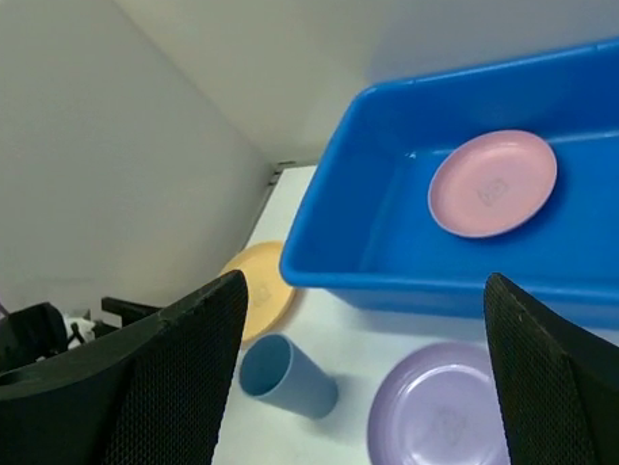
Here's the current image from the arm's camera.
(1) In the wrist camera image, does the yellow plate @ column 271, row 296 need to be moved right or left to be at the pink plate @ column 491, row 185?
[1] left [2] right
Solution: [2] right
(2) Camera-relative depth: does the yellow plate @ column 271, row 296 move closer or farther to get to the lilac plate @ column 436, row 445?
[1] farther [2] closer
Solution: [2] closer
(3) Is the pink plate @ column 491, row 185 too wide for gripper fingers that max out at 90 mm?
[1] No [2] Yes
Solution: [2] Yes
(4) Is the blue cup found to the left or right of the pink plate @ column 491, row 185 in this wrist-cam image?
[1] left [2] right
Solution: [1] left
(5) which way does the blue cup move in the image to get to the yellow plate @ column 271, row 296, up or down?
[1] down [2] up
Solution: [2] up
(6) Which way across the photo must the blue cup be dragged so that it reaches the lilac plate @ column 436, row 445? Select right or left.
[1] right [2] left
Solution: [1] right
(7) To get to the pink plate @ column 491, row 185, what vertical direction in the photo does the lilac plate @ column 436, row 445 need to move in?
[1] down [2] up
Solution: [2] up
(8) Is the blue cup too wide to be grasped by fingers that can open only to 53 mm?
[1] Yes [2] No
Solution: [1] Yes
